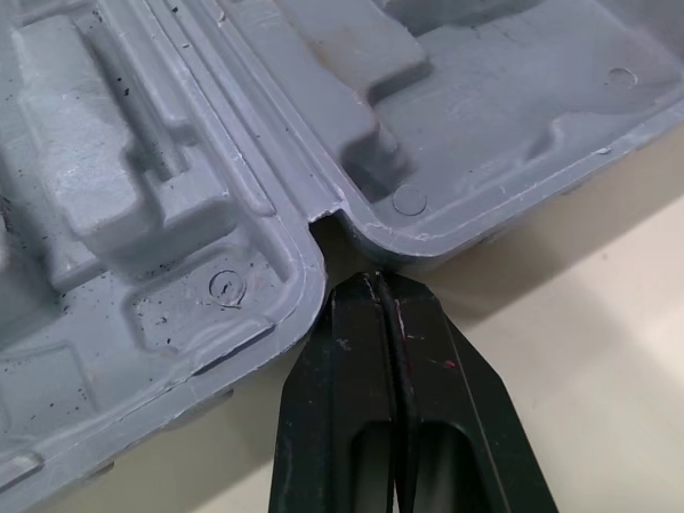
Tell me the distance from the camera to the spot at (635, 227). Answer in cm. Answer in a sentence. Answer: Judging by eye, the spot at (635, 227) is 11.7 cm from the camera.
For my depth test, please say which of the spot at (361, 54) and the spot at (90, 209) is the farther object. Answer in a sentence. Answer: Comparing how far the spot at (361, 54) and the spot at (90, 209) are from the camera, the farther is the spot at (361, 54).
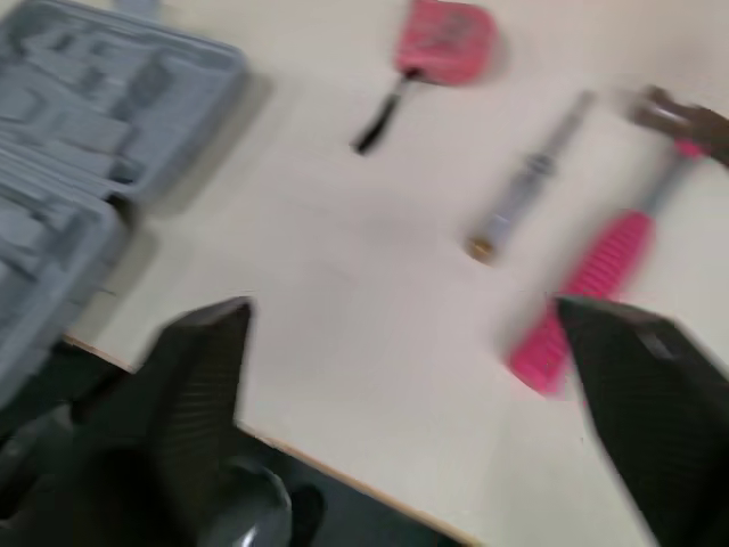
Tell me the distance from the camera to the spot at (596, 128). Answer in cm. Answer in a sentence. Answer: Judging by eye, the spot at (596, 128) is 26.4 cm from the camera.
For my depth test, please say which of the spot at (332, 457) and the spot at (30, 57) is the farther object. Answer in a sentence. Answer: Comparing how far the spot at (332, 457) and the spot at (30, 57) are from the camera, the farther is the spot at (30, 57).
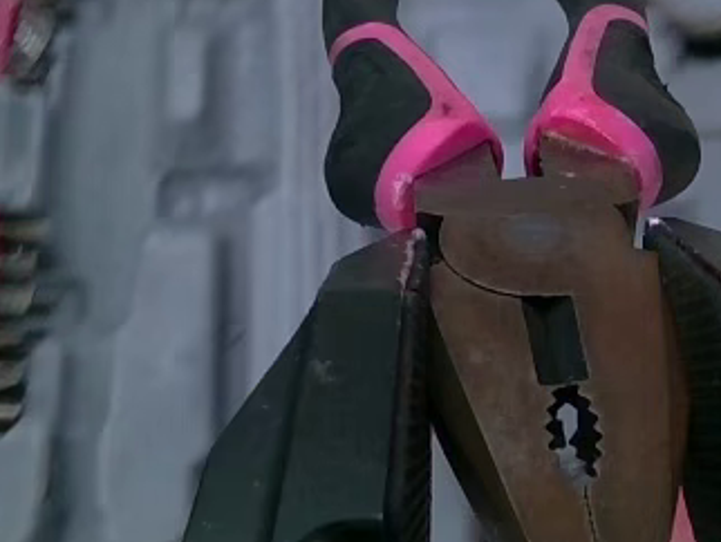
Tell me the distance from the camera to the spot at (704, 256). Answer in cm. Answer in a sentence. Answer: Judging by eye, the spot at (704, 256) is 7.8 cm from the camera.
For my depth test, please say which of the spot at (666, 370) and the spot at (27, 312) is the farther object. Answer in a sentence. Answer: Comparing how far the spot at (666, 370) and the spot at (27, 312) are from the camera, the farther is the spot at (27, 312).
